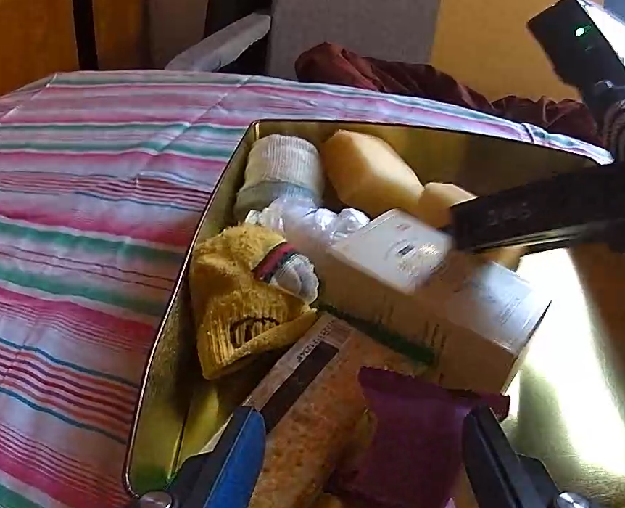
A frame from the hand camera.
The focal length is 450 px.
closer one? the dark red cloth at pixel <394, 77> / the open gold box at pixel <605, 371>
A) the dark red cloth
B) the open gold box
B)

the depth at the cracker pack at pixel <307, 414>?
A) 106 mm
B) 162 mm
B)

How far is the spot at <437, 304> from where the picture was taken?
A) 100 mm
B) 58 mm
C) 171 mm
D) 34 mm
C)

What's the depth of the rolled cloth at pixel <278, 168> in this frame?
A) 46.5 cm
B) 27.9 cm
B)

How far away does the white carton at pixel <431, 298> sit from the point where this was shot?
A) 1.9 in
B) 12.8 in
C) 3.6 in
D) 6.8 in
D)

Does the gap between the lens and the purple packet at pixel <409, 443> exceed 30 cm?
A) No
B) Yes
A)

